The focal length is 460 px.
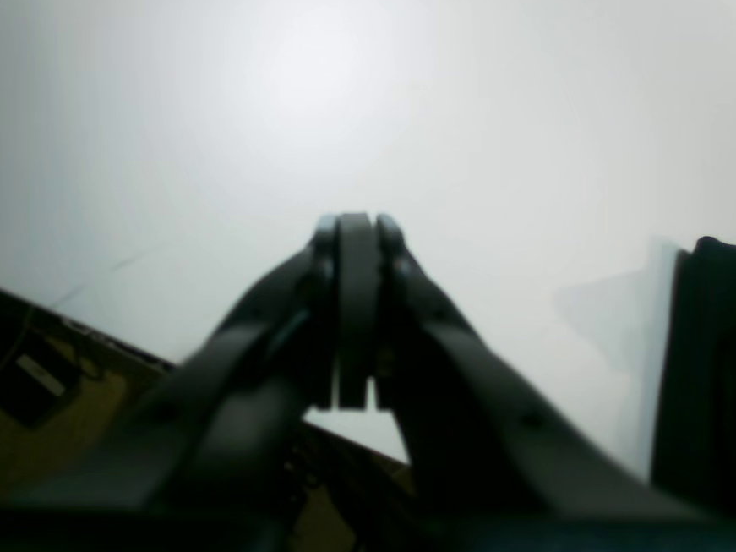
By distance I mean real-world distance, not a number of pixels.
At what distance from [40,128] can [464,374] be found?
0.175 m

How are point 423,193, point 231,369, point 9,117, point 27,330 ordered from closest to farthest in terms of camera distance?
point 231,369, point 9,117, point 423,193, point 27,330

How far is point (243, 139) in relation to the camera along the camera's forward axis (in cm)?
18.5

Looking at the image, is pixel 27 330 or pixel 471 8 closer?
pixel 471 8

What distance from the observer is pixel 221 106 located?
0.597 feet

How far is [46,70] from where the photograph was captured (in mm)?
161

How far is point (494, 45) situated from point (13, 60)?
20.7cm

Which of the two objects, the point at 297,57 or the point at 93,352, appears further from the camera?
the point at 93,352

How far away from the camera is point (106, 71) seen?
168 millimetres

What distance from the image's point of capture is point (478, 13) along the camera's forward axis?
226mm

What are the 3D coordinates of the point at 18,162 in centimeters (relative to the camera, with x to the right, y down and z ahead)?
(-12.6, -4.1, 15.8)

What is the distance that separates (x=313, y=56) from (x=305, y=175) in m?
0.052

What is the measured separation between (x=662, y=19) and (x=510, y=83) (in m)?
0.126

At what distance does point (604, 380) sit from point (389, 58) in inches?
7.87

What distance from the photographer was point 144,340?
17.1 cm

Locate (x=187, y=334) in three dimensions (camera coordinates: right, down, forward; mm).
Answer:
(-71, 23, 177)

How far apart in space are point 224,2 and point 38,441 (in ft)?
2.822

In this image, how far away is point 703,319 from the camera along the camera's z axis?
0.281 m

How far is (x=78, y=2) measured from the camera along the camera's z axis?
0.165 metres

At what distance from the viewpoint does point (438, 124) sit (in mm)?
218

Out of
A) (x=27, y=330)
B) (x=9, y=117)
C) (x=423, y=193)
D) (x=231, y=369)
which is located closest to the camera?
(x=231, y=369)

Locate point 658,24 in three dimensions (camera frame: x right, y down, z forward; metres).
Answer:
(0.172, -0.149, 0.276)
